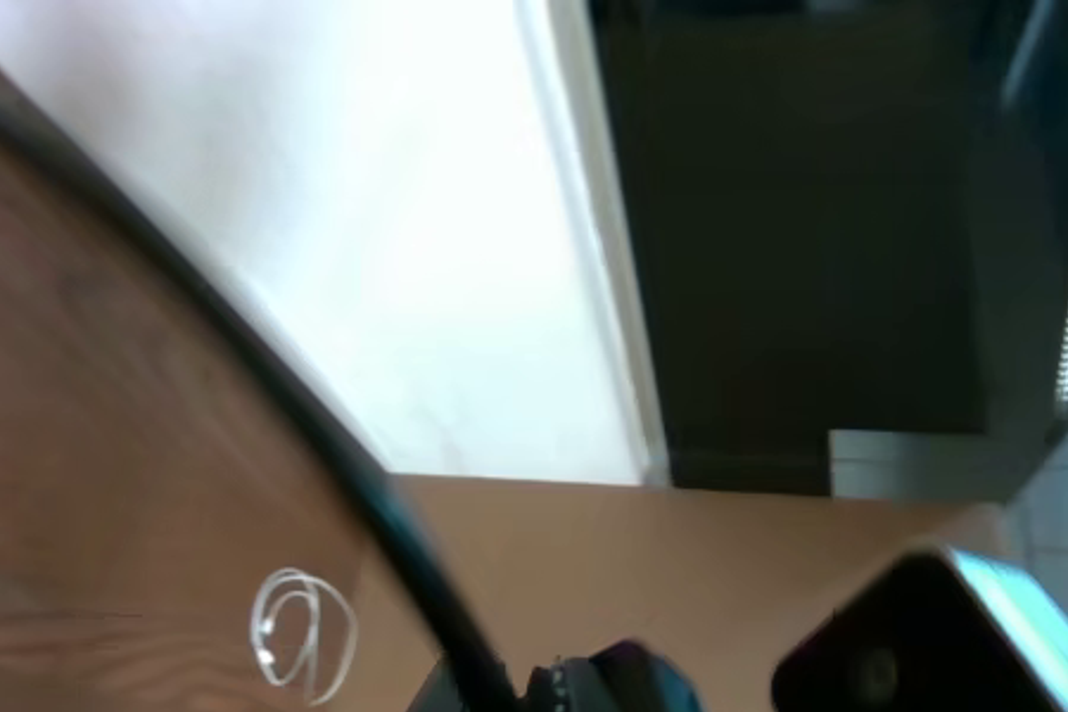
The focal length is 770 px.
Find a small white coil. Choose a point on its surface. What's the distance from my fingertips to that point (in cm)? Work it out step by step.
Where the fingertips would meet: at (510, 701), depth ≈ 9.5 cm
Small white coil: at (293, 585), depth ≈ 86.8 cm
Ahead = object depth − fingertip depth = 86.8 − 9.5 = 77.3 cm
Right of the fingertips ≈ -25.3 cm
Down from the fingertips ≈ 14.3 cm
Straight-line distance = √(ahead² + right² + down²) = √(77.3² + (-25.3)² + 14.3²) = 82.6 cm
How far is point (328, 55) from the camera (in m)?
0.461
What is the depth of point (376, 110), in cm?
49.6
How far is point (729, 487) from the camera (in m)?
0.977
